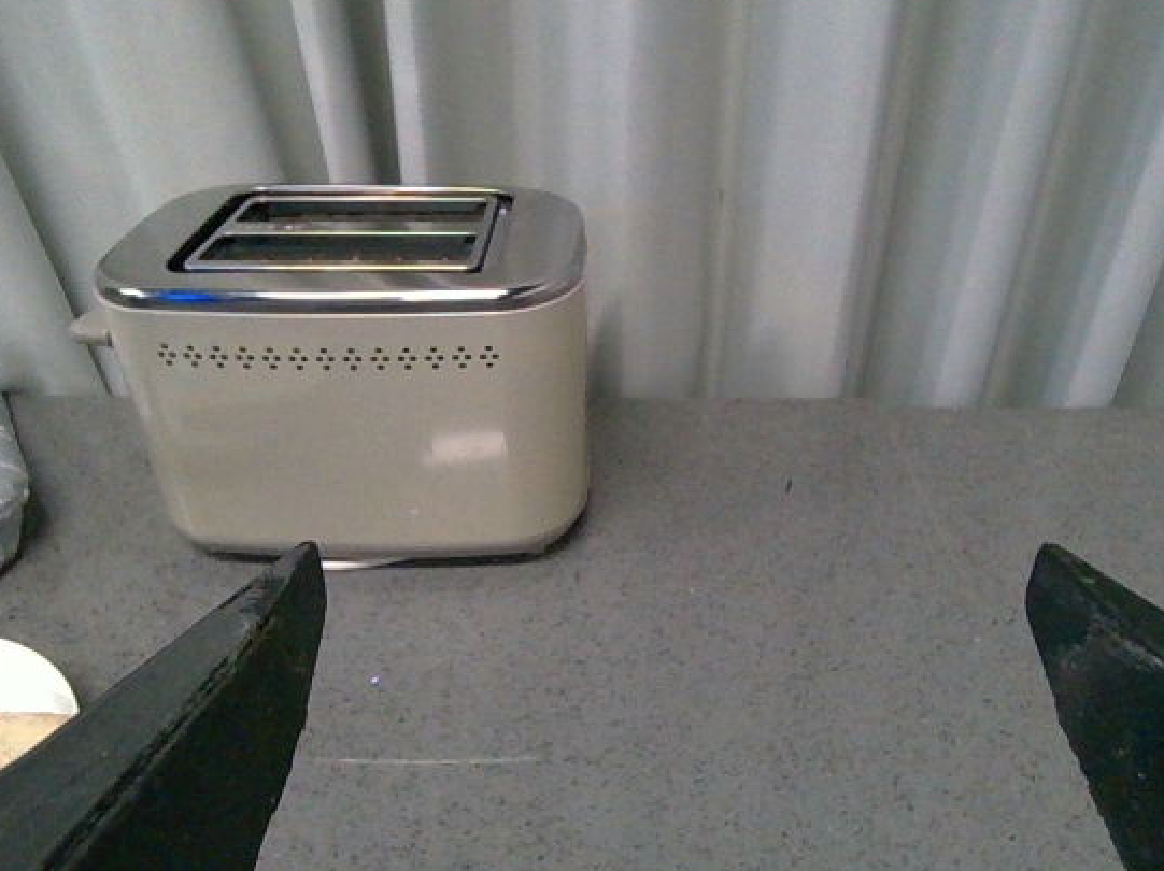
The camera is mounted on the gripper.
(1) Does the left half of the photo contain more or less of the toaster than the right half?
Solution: More.
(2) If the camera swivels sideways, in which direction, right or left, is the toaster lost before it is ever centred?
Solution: Right.
